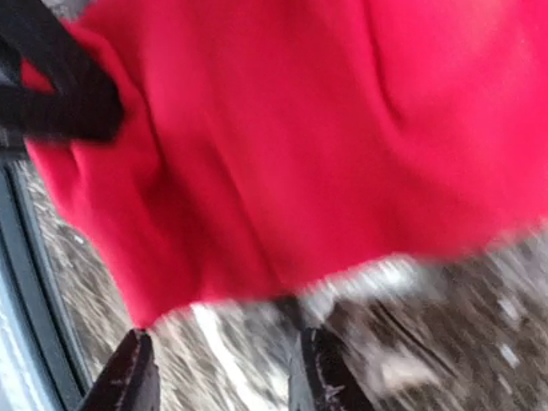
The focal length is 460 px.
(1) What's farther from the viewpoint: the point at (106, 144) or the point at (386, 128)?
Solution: The point at (106, 144), it's more distant.
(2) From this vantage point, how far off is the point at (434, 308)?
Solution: It's roughly 7.8 cm from the lens.
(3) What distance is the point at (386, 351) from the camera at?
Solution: The point at (386, 351) sits about 8.6 cm away.
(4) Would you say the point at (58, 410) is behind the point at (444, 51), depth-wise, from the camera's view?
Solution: Yes
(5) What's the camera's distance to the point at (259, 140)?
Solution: The camera is 8.5 cm from the point at (259, 140).
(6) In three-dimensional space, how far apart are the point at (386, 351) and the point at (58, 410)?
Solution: approx 18.8 cm
